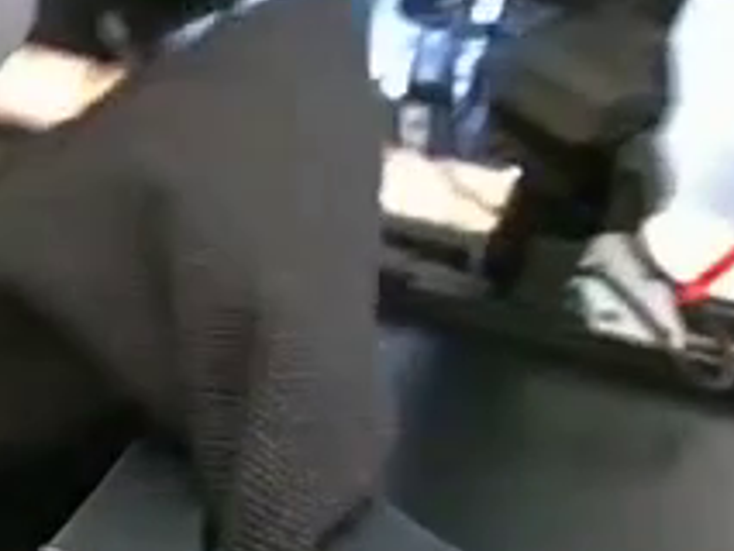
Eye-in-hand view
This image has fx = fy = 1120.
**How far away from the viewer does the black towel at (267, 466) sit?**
~8.4 cm

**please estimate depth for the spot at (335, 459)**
~8.6 cm

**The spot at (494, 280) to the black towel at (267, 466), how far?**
~57.4 cm

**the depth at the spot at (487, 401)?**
~61.8 cm

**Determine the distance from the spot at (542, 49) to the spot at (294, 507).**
~51.6 cm

